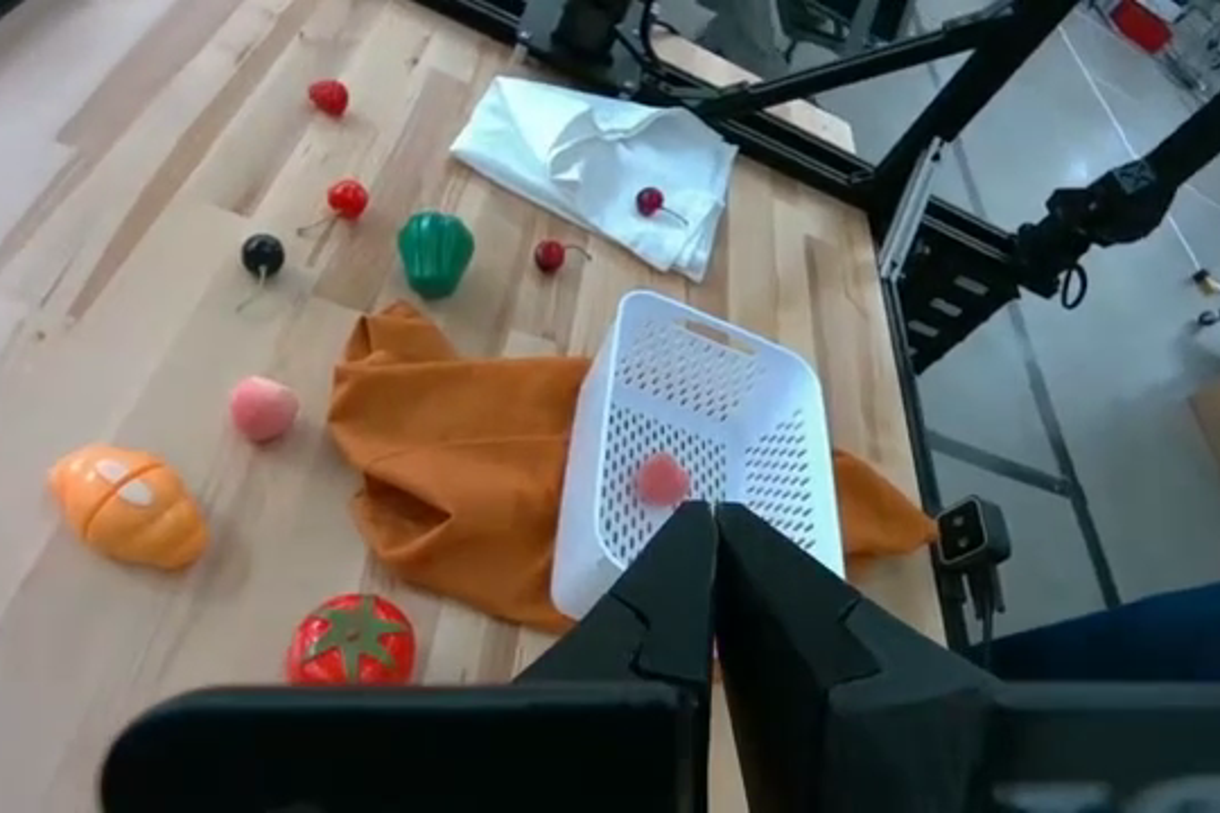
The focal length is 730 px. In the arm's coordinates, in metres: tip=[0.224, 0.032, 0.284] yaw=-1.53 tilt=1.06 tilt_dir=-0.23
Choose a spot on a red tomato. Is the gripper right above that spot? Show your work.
Red tomato: pixel (353, 644)
Spot straight below the gripper: below the picture
Error right in the picture ≈ -0.039 m
Error up in the picture ≈ 0.062 m
Picture right, in the arm's axes = (cos(yaw), sin(yaw)) = (cos(-1.53), sin(-1.53)) = (0.041, -0.999)
Picture up, in the arm's axes = (-sin(yaw), cos(yaw)) = (0.999, 0.041)
Move = error right × picture right + error up × picture up = -0.039 × (0.041, -0.999) + 0.062 × (0.999, 0.041) = (0.060, 0.042) m
Goal = tip + move = (0.224, 0.032) + (0.060, 0.042) = (0.284, 0.074) m
Distance to move = √(0.060² + 0.042²) = 0.073 m
Lined up (within 0.02 m)? 0.073 ≥ 0.02, so no
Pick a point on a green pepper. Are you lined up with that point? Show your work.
Green pepper: pixel (434, 238)
Spot straight below the gripper: below the picture
Error right in the picture ≈ -0.052 m
Error up in the picture ≈ 0.329 m
Picture right, in the arm's axes = (cos(yaw), sin(yaw)) = (cos(-1.53), sin(-1.53)) = (0.041, -0.999)
Picture up, in the arm's axes = (-sin(yaw), cos(yaw)) = (0.999, 0.041)
Move = error right × picture right + error up × picture up = -0.052 × (0.041, -0.999) + 0.329 × (0.999, 0.041) = (0.327, 0.065) m
Goal = tip + move = (0.224, 0.032) + (0.327, 0.065) = (0.551, 0.097) m
Distance to move = √(0.327² + 0.065²) = 0.333 m
Lined up (within 0.02 m)? 0.333 ≥ 0.02, so no
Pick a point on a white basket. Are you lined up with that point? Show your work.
White basket: pixel (701, 394)
Spot straight below the gripper: below the picture
Error right in the picture ≈ 0.148 m
Error up in the picture ≈ 0.275 m
Picture right, in the arm's axes = (cos(yaw), sin(yaw)) = (cos(-1.53), sin(-1.53)) = (0.041, -0.999)
Picture up, in the arm's axes = (-sin(yaw), cos(yaw)) = (0.999, 0.041)
Move = error right × picture right + error up × picture up = 0.148 × (0.041, -0.999) + 0.275 × (0.999, 0.041) = (0.281, -0.137) m
Goal = tip + move = (0.224, 0.032) + (0.281, -0.137) = (0.505, -0.105) m
Distance to move = √(0.281² + (-0.137)²) = 0.313 m
Lined up (within 0.02 m)? 0.313 ≥ 0.02, so no
